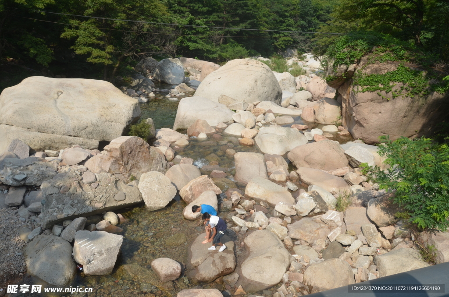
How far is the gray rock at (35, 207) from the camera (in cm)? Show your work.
Edge pixels: (27, 207), (42, 207)
True size ~ 34.4 cm
Size in the image = 42 - 27 = 15 px
Focal length ~ 310 px
Depth = focal length * true size / size in the image = 310 * 34.4 / 15 = 710.9 cm
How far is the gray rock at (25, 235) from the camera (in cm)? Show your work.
Edge pixels: (28, 227), (24, 241)
True size ~ 29.9 cm
Size in the image = sqrt((28 - 24)**2 + (241 - 227)**2) = 15 px
Depth = focal length * true size / size in the image = 310 * 29.9 / 15 = 617.9 cm
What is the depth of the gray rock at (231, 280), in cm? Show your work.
Edge pixels: (222, 279), (238, 279)
True size ~ 30.2 cm
Size in the image = 238 - 222 = 16 px
Depth = focal length * true size / size in the image = 310 * 30.2 / 16 = 585.1 cm
